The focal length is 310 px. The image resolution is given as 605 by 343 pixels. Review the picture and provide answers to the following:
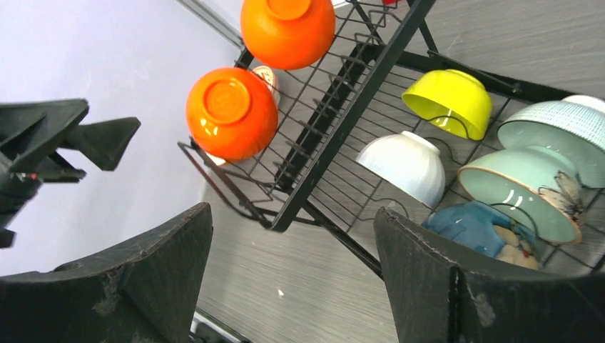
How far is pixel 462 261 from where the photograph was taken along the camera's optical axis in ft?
0.262

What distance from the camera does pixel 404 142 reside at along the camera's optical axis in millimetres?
369

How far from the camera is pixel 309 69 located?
0.671 metres

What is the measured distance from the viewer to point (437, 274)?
0.083 m

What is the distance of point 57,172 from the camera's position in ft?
1.048

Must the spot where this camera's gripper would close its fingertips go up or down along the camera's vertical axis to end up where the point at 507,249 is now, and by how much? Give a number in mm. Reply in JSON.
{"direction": "down", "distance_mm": 47}

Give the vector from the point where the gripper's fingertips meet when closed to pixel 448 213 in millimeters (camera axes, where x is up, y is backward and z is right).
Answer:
(-21, -167, 157)

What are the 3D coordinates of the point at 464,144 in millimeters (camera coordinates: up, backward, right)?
(42, -425, 230)

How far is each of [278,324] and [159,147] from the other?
51.7 centimetres

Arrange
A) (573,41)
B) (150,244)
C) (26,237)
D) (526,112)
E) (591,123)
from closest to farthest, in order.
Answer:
1. (150,244)
2. (591,123)
3. (526,112)
4. (573,41)
5. (26,237)

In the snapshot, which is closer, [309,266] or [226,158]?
[226,158]

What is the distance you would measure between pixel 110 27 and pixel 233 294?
63.3 centimetres

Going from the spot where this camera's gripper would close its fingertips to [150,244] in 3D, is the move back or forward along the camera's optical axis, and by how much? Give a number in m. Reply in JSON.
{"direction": "back", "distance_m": 0.056}

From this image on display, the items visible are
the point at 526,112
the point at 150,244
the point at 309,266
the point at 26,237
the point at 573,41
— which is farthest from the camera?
the point at 26,237

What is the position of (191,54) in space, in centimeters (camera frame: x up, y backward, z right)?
(32.2, -82.1, -28.6)

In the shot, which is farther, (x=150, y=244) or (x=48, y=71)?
(x=48, y=71)

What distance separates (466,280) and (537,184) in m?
0.261

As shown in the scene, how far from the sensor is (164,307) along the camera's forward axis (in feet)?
0.315

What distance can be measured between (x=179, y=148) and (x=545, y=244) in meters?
0.775

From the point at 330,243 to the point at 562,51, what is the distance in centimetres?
41.3

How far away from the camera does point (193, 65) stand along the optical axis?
0.828 m

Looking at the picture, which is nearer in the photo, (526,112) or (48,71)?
(526,112)

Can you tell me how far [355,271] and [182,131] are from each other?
0.590 meters

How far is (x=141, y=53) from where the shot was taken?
0.725 meters

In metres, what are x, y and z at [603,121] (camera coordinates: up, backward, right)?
(0.048, -0.269, 0.268)

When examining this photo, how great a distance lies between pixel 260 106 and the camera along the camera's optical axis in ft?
1.107

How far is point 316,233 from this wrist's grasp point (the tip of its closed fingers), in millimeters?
402
